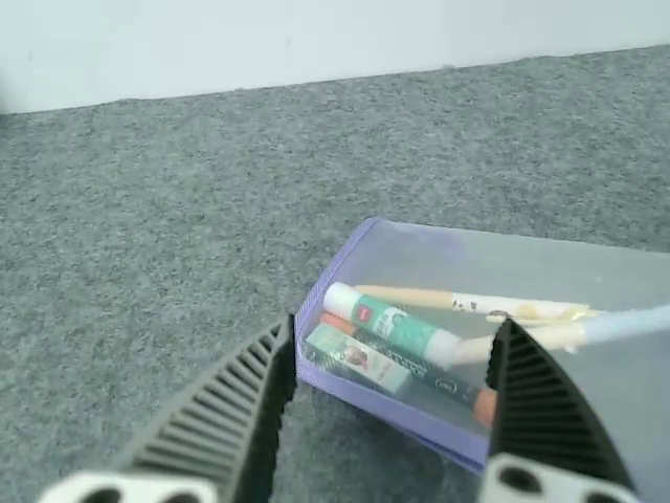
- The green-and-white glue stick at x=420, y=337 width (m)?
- 0.018 meters.
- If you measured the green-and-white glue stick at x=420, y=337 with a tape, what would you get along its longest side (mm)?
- 82 millimeters.
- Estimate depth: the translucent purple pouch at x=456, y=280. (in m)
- 0.303 meters.
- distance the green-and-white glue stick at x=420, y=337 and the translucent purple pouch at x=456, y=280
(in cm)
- 6.5 centimeters.
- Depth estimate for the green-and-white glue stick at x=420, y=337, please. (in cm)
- 25.4 centimeters.
